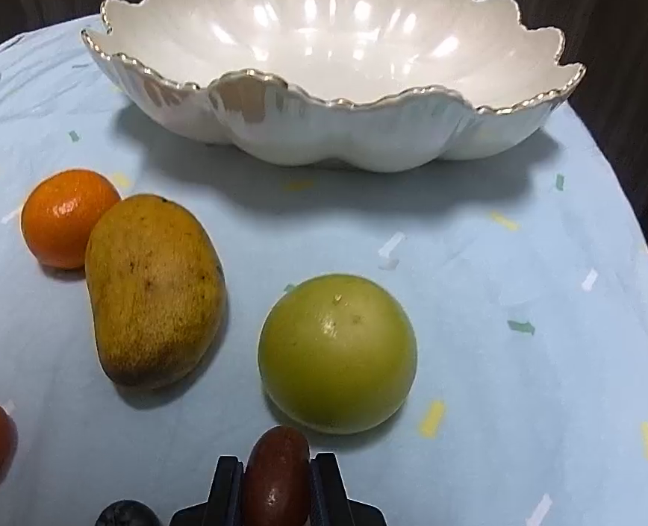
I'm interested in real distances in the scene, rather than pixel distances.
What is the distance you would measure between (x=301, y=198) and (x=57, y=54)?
30.4 cm

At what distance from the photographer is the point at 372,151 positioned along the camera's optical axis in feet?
0.601

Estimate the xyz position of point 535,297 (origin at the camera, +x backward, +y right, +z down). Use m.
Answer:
(-0.180, 0.089, 0.011)

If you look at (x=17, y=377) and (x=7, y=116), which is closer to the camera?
(x=17, y=377)

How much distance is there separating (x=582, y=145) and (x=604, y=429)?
19.2cm

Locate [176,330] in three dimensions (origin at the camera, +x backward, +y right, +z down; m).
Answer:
(-0.132, -0.044, 0.020)

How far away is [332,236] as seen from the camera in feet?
0.644

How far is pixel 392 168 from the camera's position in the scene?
0.643ft

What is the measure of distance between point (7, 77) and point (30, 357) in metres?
0.312

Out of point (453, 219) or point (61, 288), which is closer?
point (61, 288)

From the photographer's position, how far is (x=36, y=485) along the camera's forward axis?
115 mm

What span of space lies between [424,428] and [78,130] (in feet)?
0.840

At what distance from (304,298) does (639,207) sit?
79.6 cm

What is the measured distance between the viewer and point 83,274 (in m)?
0.175

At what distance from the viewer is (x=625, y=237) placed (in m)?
0.208

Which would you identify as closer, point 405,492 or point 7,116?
point 405,492

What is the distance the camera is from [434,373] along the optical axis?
154 mm

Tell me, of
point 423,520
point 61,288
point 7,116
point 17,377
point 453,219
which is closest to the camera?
point 423,520

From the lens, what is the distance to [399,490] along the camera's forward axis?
12.5 centimetres

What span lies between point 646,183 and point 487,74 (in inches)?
22.61

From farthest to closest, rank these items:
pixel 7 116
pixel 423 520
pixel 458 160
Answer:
pixel 7 116 > pixel 458 160 > pixel 423 520

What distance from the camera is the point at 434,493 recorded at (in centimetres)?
12.5

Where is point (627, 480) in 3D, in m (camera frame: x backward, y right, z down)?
(-0.127, 0.114, 0.071)
